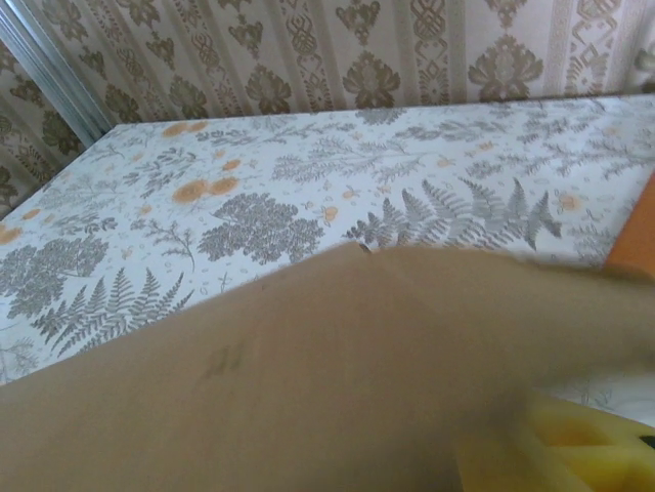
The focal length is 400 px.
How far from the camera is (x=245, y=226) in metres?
0.37

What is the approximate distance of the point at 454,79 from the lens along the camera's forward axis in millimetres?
421

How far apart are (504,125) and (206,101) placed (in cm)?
40.4

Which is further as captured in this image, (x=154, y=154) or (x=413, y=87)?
(x=154, y=154)

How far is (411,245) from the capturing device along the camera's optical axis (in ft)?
0.98

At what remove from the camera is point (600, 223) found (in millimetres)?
270

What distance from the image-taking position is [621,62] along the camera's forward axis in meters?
0.36

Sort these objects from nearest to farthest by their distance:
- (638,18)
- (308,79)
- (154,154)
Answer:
(638,18), (308,79), (154,154)

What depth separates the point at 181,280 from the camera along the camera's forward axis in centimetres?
34.0

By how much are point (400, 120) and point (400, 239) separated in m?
0.18

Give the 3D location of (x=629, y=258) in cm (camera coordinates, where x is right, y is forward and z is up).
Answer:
(17.2, 22.7, -0.8)

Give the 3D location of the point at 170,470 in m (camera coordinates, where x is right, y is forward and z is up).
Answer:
(-0.027, 0.067, -0.038)

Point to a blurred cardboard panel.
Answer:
[308, 380]

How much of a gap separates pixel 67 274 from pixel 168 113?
32.2 cm

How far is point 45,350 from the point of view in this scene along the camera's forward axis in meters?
0.33

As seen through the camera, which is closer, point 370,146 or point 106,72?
point 370,146

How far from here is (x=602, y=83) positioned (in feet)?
1.22

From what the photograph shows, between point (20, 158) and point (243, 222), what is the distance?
1.501 feet
